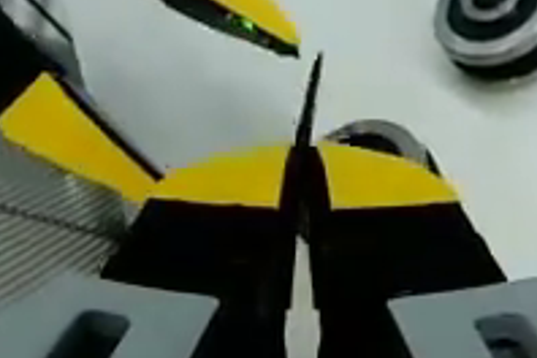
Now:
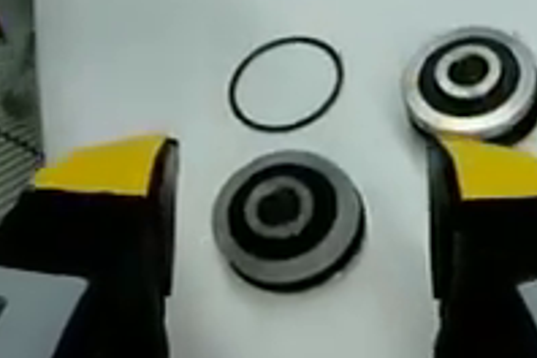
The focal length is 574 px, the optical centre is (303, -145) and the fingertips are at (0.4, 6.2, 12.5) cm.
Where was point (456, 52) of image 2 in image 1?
out of view
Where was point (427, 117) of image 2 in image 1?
[463, 49]
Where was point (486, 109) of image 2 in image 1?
[516, 25]
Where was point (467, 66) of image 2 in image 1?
out of view
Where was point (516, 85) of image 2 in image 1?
out of view
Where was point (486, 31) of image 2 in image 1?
out of view
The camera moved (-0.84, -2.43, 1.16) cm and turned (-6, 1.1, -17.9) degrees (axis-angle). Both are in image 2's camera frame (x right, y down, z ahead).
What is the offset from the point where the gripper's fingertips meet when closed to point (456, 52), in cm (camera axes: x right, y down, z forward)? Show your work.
Same point in image 1: out of view, so can't triangulate
Depth by eye ≈ 16.5 cm
Right of the camera ≈ 4.7 cm
Down from the camera ≈ 6.1 cm
From the fingertips = (right, down, depth) − fingertips = (4.7, 6.1, 16.5) − (0.4, 6.2, 12.5) = (4.3, -0.1, 4.0) cm
Between the fingers? no
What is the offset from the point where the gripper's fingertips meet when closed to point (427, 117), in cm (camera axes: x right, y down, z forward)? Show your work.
Same point in image 1: (463, 49)
Lens distortion: too large to triangulate
Depth by eye ≈ 15.0 cm
Right of the camera ≈ 3.5 cm
Down from the camera ≈ 7.5 cm
From the fingertips = (right, down, depth) − fingertips = (3.5, 7.5, 15.0) − (0.4, 6.2, 12.5) = (3.1, 1.3, 2.5) cm
Between the fingers? no
